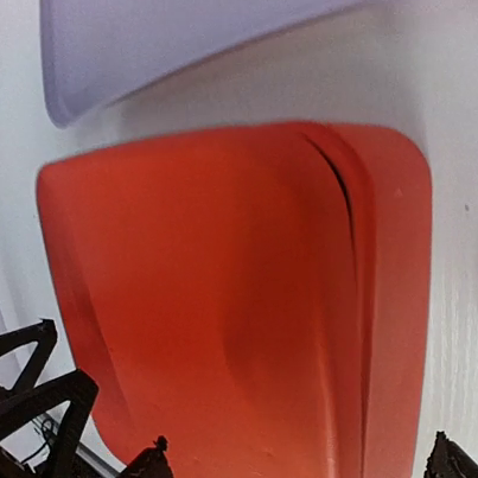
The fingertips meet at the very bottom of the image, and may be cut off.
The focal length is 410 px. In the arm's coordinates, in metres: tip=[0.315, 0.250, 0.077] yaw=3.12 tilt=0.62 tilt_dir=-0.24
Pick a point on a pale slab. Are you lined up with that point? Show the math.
Pale slab: pixel (166, 38)
Where the gripper would land if lowered vertically: (327, 437)
Gap right in the image ≈ -0.130 m
Gap up in the image ≈ 0.130 m
Image right, in the arm's axes = (cos(yaw), sin(yaw)) = (cos(3.12), sin(3.12)) = (-1.000, 0.022)
Image up, in the arm's axes = (-sin(yaw), cos(yaw)) = (-0.022, -1.000)
Move = gap right × image right + gap up × image up = -0.130 × (-1.000, 0.022) + 0.130 × (-0.022, -1.000) = (0.127, -0.133) m
Goal = tip + move = (0.315, 0.250) + (0.127, -0.133) = (0.442, 0.117) m
Distance to move = √(0.127² + (-0.133)²) = 0.184 m
Lined up (within 0.02 m)? 0.184 ≥ 0.02, so no
